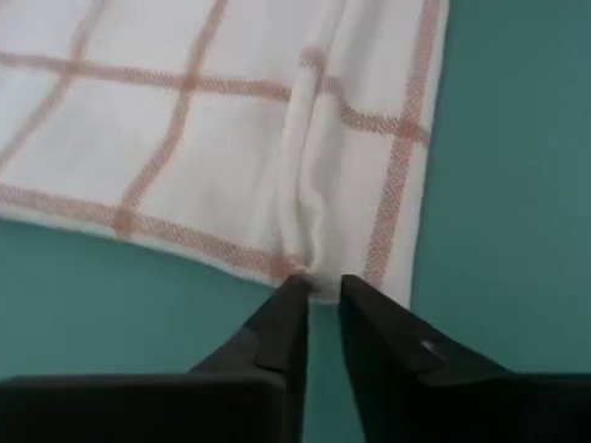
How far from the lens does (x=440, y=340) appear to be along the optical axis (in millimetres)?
69

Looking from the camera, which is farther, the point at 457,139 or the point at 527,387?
the point at 457,139

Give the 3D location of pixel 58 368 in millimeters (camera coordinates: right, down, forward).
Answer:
(-73, 46, 120)

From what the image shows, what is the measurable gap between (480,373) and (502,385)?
0.070ft

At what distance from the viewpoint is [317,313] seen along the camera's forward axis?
10.7cm

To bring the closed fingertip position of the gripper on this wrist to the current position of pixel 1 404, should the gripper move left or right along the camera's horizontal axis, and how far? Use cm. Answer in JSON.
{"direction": "left", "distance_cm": 3.4}

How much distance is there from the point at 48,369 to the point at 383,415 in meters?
0.105

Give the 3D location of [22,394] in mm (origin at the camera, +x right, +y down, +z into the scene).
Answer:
(-24, 16, 35)

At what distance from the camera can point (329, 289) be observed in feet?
0.356

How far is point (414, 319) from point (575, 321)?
2.64 inches

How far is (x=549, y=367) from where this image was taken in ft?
0.364

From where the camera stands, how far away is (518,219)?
124mm

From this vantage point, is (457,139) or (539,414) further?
(457,139)

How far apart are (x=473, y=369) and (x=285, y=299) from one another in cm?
4.1

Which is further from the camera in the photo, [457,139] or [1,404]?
[457,139]

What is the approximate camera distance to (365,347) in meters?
0.080

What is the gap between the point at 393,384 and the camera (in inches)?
2.61

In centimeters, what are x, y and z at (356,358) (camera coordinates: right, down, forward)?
(1.3, 3.0, 8.7)

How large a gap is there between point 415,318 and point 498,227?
0.062 meters

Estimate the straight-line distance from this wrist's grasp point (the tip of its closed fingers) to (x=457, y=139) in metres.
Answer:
0.071

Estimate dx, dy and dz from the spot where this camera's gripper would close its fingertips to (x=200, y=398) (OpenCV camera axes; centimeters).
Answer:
(-1.6, -0.4, -7.4)

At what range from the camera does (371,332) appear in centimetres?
7.7

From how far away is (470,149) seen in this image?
13.3 centimetres

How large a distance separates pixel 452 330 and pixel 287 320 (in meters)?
0.062
